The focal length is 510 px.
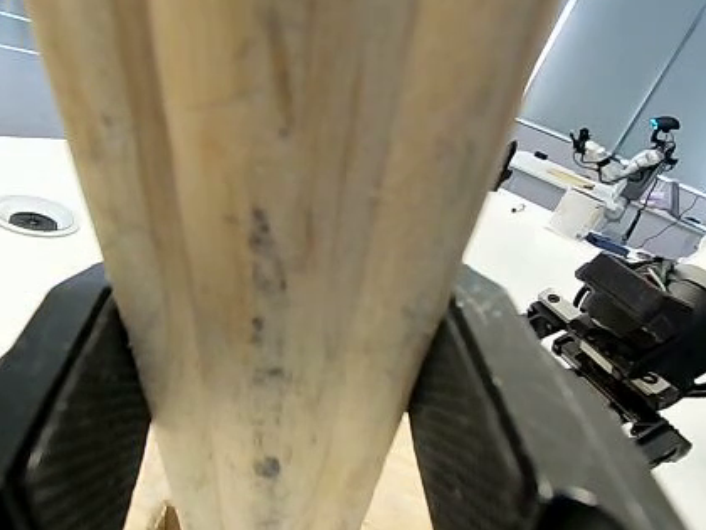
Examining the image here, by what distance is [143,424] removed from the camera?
7.5 cm

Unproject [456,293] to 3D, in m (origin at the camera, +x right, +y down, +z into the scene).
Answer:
(0.014, 0.004, 0.071)

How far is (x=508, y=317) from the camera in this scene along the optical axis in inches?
2.73

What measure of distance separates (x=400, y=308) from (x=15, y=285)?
280 millimetres

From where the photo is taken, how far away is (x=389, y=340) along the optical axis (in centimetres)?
6.6

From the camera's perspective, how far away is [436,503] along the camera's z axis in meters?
0.07

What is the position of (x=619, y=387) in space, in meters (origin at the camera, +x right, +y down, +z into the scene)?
(0.142, 0.065, 0.300)

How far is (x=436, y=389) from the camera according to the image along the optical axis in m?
0.07

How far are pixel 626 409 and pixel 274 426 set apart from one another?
0.910 feet

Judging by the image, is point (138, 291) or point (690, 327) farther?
point (690, 327)

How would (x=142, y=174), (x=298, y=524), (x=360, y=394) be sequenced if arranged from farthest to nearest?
(x=298, y=524) > (x=360, y=394) > (x=142, y=174)

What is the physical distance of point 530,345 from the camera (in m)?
0.07

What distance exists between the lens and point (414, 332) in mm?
66

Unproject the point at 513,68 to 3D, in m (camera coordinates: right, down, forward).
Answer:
(0.015, -0.018, 0.048)

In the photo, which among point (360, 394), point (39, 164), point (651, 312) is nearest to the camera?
point (360, 394)

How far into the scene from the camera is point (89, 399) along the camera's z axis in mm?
59

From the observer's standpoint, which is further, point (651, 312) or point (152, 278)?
point (651, 312)

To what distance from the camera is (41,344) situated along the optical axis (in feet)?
0.19

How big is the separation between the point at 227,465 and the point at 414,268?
4.8 centimetres

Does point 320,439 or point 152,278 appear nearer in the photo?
point 152,278

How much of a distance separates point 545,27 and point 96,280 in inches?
2.46

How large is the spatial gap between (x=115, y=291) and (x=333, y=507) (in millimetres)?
57
